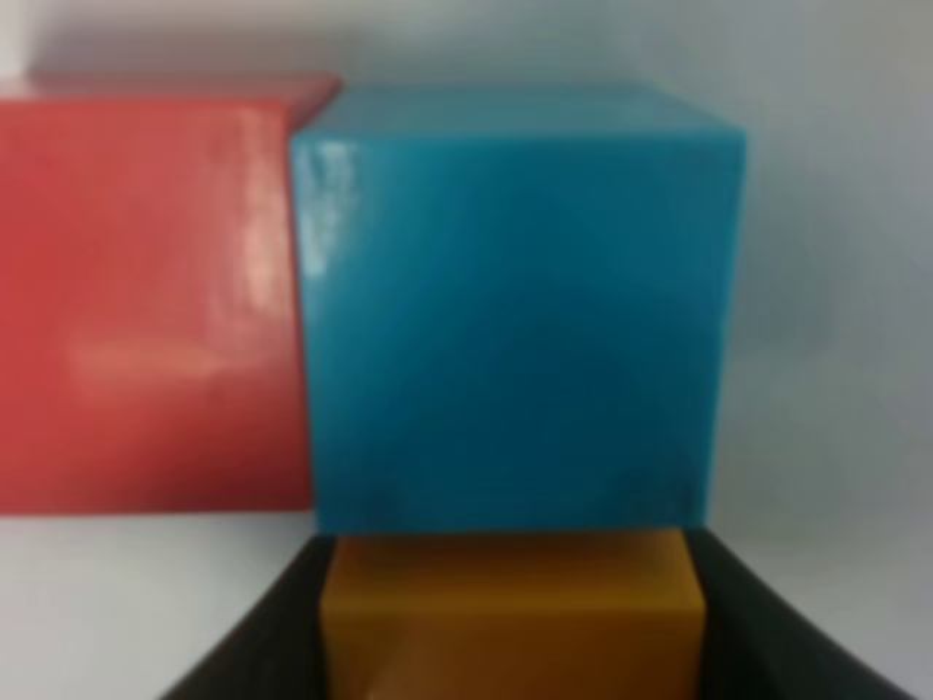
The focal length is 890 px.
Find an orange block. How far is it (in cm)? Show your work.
Location: (522, 616)
Edge pixels: (321, 615), (704, 615)
Size in pixels = 704 - 321 = 383 px
Actual size: about 4.2 cm
Depth = focal length * actual size / size in pixels = 890 * 4.2 / 383 = 9.8 cm
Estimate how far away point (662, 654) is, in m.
0.100
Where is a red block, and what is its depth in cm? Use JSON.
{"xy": [153, 387], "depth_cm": 8.8}
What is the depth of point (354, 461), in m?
0.087
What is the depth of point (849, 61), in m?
0.118
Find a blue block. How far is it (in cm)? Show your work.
Location: (516, 254)
Edge pixels: (304, 312), (726, 307)
Size in pixels = sqrt((726 - 304)^2 + (312 - 307)^2) = 422 px
Actual size: about 3.9 cm
Depth = focal length * actual size / size in pixels = 890 * 3.9 / 422 = 8.2 cm
